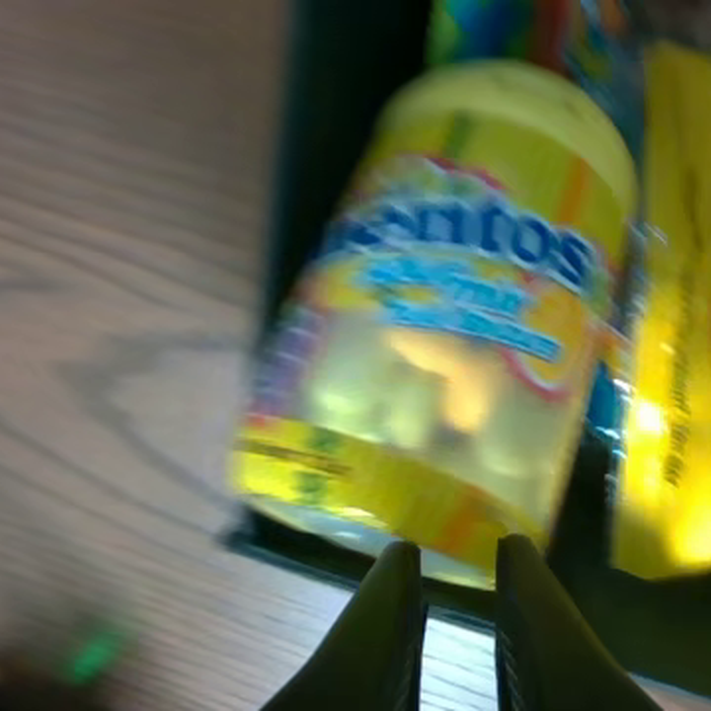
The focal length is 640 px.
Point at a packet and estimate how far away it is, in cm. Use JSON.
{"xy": [407, 441], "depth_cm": 9.8}
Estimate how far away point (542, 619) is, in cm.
6.7
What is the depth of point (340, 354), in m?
0.100
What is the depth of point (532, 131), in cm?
11.0
